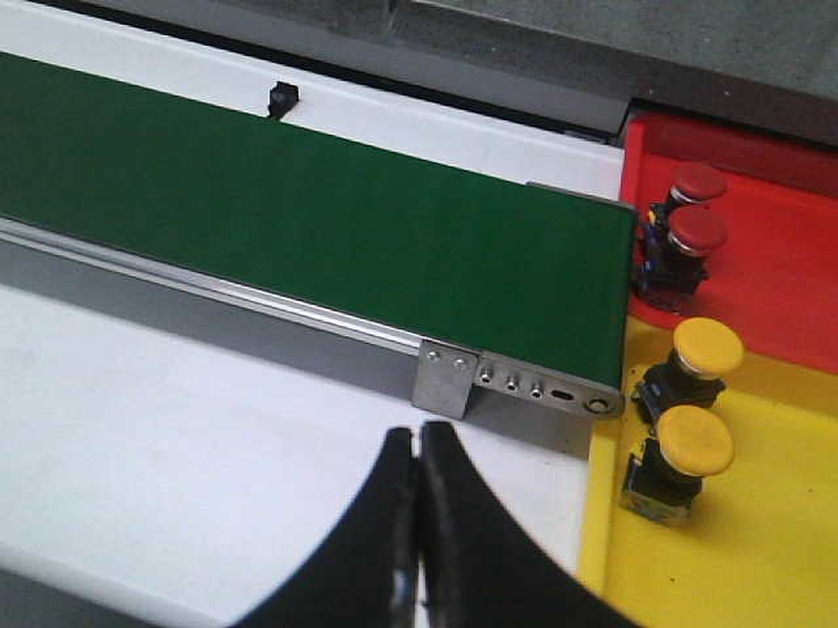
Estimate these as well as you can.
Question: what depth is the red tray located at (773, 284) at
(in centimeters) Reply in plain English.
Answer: The red tray located at (773, 284) has a depth from the camera of 49.6 centimeters.

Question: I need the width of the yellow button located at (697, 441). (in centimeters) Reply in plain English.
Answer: The yellow button located at (697, 441) is approximately 3.5 centimeters in width.

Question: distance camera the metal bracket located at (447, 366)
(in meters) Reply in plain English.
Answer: The metal bracket located at (447, 366) is at a depth of 0.362 meters.

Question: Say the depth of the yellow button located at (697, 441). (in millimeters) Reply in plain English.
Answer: Relative to the camera, the yellow button located at (697, 441) sits at a depth of 318 millimeters.

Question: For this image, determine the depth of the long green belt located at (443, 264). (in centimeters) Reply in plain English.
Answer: The range from the camera to the long green belt located at (443, 264) is 38.9 centimeters.

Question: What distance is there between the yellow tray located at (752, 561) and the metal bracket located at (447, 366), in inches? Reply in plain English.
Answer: The direct distance between the yellow tray located at (752, 561) and the metal bracket located at (447, 366) works out to 7.8 inches.

